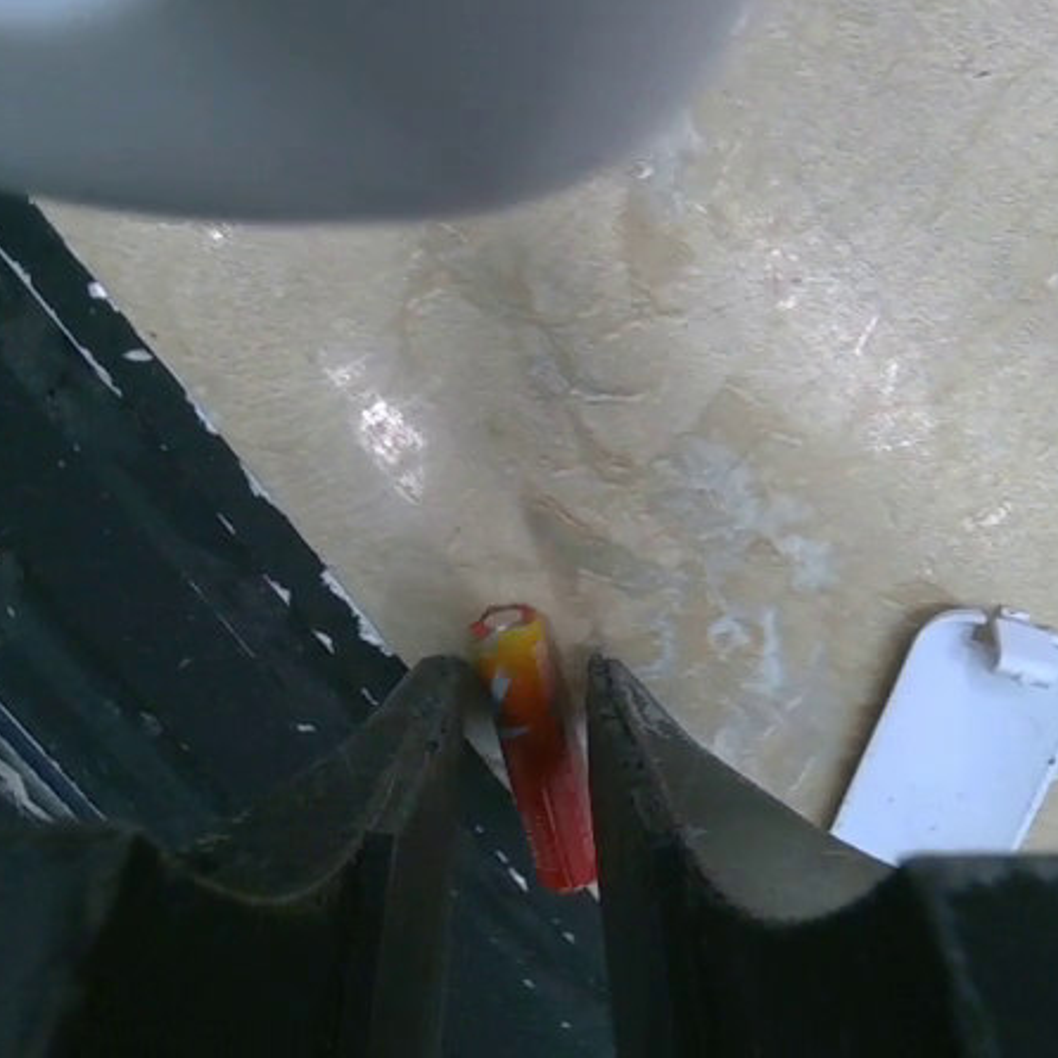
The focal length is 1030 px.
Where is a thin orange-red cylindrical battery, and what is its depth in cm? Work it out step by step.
Pixel: (513, 636)
Edge pixels: (500, 606), (579, 886)
Apparent size = sqrt((579 - 500)**2 + (886 - 606)**2) = 291 px
Physical size ~ 4.5 cm
Distance from the camera = focal length * physical size / apparent size = 1030 * 4.5 / 291 = 15.9 cm
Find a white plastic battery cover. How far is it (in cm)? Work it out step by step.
Pixel: (966, 750)
Edge pixels: (886, 707), (1051, 782)
Apparent size = sqrt((1051 - 886)**2 + (782 - 707)**2) = 181 px
Physical size ~ 2.7 cm
Distance from the camera = focal length * physical size / apparent size = 1030 * 2.7 / 181 = 15.4 cm
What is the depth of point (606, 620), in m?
0.150
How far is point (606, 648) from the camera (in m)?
0.151
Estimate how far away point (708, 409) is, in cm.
14.0
